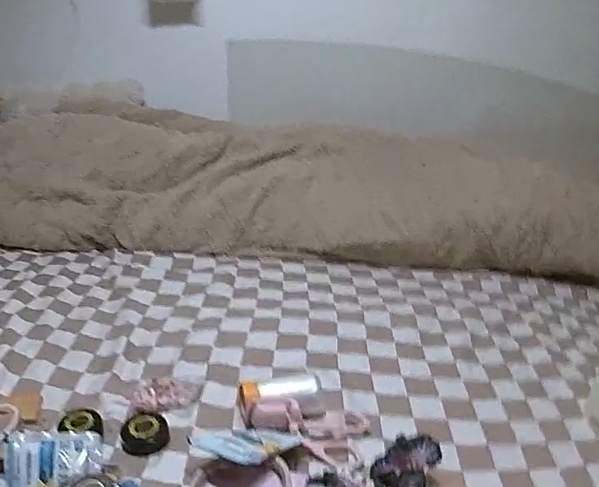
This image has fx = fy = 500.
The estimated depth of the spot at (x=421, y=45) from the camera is 111.0 centimetres.
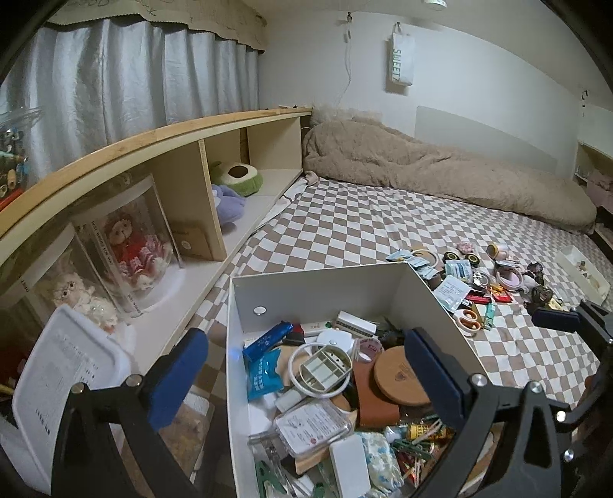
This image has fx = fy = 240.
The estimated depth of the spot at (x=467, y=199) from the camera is 88.3 centimetres.
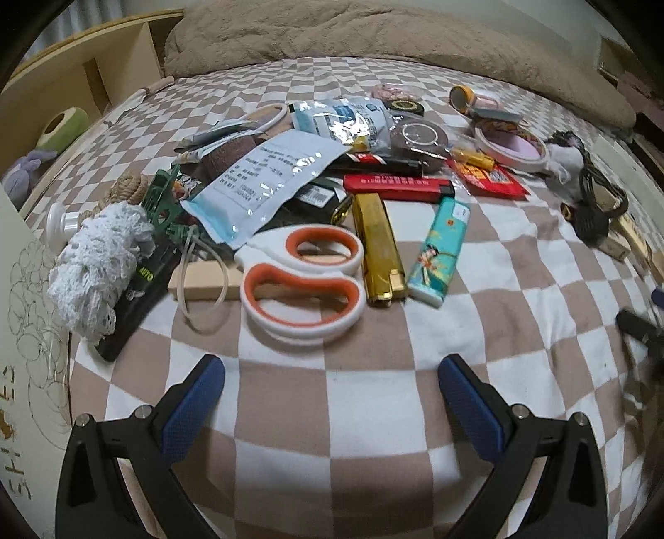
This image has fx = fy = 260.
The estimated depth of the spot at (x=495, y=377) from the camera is 9.6 centimetres.
